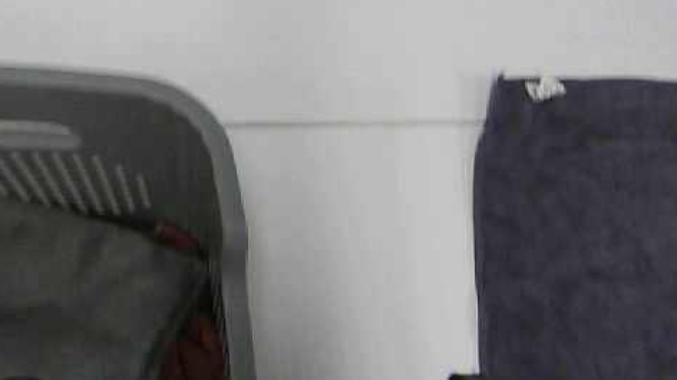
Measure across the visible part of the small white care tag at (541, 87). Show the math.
Physical size ≈ 2.6 cm
Endpoints: (528, 92), (561, 82)
Size in pixels = sqrt((561 - 528)^2 + (92 - 82)^2) = 34 px
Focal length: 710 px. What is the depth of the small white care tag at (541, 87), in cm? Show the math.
Distance = focal length * physical size / size in pixels = 710 * 2.6 / 34 = 54.3 cm
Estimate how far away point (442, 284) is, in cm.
48.0
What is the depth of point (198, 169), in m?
0.344
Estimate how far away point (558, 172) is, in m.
0.508
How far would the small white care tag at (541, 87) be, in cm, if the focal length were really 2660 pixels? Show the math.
Distance = focal length * physical size / size in pixels = 2660 * 2.6 / 34 = 203.4 cm
